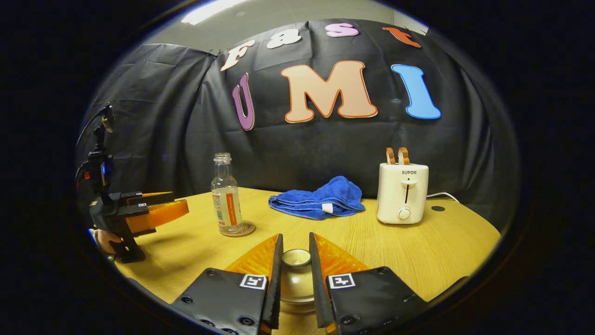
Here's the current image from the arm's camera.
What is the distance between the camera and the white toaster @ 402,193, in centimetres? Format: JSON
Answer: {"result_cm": 29.9}
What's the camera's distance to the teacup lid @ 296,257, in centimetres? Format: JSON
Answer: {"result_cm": 10.8}
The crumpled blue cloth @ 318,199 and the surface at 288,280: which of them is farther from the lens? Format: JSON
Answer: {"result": "crumpled blue cloth @ 318,199"}
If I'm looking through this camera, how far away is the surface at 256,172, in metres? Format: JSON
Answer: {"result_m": 0.762}
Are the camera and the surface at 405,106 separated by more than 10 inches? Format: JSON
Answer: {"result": true}
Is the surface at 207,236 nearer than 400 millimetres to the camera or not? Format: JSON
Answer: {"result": true}
